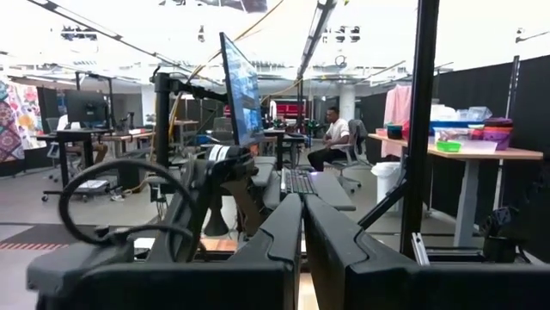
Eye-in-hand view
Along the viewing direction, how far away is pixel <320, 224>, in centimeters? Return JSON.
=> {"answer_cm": 7.9}
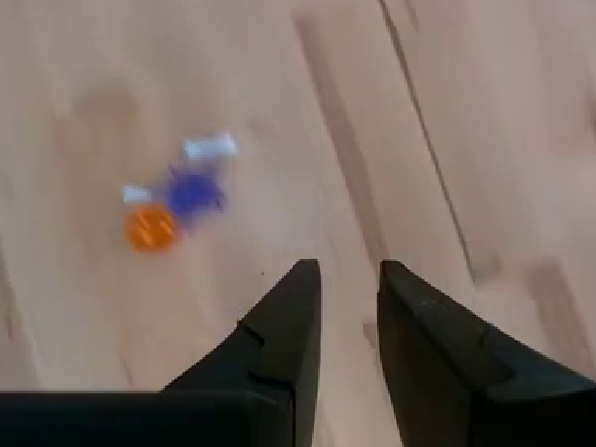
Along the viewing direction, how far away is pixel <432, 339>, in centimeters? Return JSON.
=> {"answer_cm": 7.3}
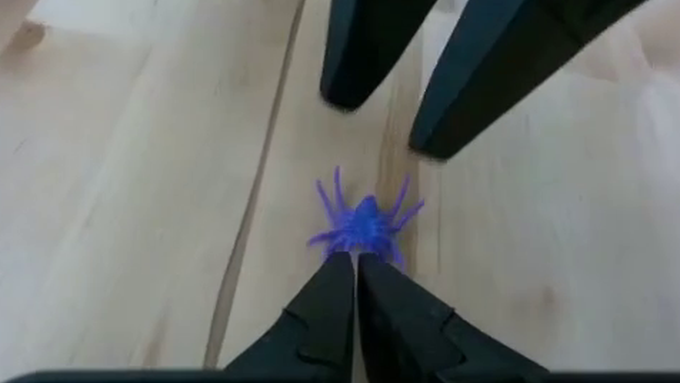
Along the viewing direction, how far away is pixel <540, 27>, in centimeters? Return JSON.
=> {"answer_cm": 7.9}
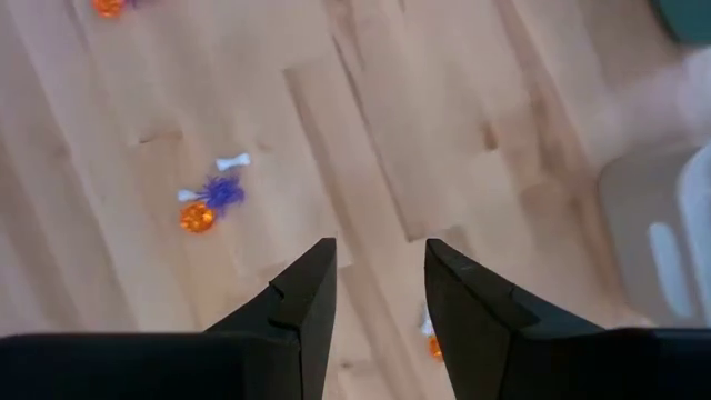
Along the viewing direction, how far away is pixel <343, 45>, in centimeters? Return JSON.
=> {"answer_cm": 26.5}
